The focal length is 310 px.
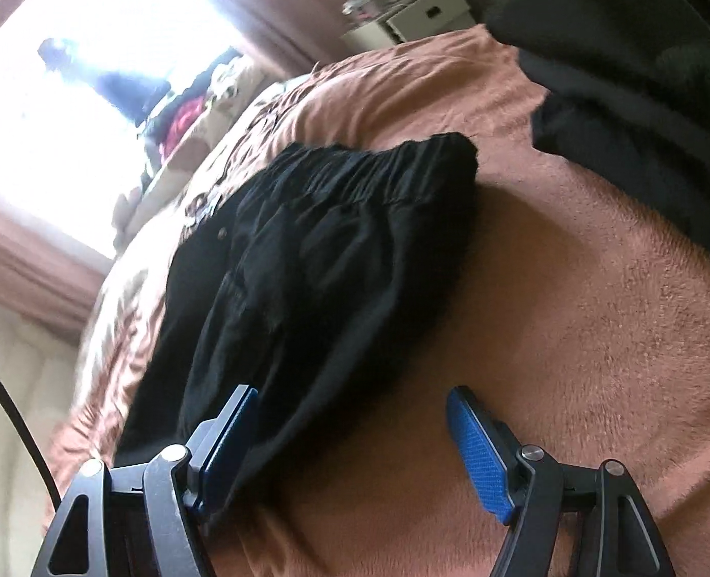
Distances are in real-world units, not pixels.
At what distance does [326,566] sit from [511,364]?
0.411 ft

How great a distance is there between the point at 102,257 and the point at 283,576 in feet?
4.73

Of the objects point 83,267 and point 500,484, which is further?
point 83,267

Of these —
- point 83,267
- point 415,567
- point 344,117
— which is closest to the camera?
point 415,567

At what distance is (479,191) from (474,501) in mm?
157

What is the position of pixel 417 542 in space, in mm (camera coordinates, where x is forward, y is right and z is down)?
(98, 25, 99)

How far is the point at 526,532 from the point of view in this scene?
0.04 metres

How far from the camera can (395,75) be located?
276mm

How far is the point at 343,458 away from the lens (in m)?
0.14

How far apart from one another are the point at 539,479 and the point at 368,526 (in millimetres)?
88

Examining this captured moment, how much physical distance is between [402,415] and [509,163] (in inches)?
5.97

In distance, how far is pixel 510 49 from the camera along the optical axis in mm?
217

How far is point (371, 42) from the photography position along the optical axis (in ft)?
3.76

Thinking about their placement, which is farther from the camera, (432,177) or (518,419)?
(432,177)

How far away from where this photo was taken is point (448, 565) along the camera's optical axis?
0.09m

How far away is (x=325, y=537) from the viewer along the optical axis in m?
0.12

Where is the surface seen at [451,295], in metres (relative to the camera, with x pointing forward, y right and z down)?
(0.152, 0.046, 0.003)

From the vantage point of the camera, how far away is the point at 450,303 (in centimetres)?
15.0

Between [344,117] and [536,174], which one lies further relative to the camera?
[344,117]

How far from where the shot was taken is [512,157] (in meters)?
0.17

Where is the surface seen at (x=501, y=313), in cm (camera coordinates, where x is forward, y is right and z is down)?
(13.0, 6.3, 1.0)

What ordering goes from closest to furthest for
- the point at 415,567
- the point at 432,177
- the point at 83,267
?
the point at 415,567, the point at 432,177, the point at 83,267

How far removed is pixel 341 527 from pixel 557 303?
0.14 m
